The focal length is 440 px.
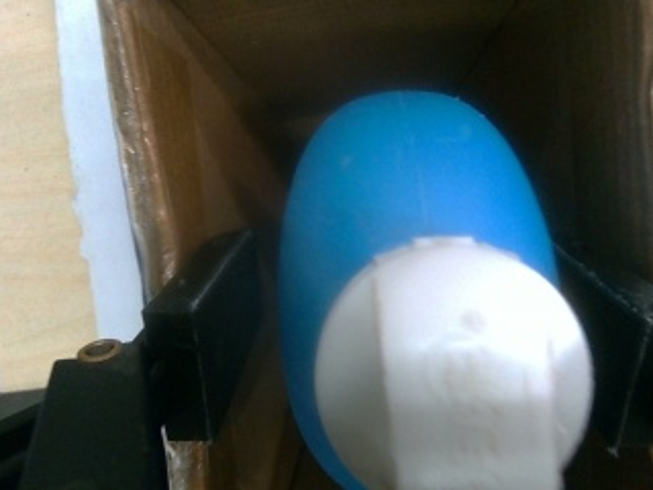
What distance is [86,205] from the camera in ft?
0.868

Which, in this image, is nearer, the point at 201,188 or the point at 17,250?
the point at 201,188

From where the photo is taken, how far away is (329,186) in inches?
2.73

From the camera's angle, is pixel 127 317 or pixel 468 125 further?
pixel 127 317

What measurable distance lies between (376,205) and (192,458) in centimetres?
5.6

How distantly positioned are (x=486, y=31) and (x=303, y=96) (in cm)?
7.0

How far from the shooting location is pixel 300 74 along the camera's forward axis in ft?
0.484

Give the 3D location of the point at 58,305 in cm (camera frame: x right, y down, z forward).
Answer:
(-16.4, 3.7, 27.9)

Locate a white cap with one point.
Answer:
(421, 307)

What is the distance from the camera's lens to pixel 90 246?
0.267 meters

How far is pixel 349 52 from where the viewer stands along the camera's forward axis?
0.445 feet

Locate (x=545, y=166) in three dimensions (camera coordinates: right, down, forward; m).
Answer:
(0.058, -0.021, 0.114)

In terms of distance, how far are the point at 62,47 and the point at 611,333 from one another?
11.95 inches

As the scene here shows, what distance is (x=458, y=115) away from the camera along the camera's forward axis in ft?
0.238

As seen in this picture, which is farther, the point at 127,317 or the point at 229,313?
the point at 127,317

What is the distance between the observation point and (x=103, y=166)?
0.858 ft

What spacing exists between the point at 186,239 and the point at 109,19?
0.141 feet

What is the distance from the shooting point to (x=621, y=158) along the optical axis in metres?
0.083
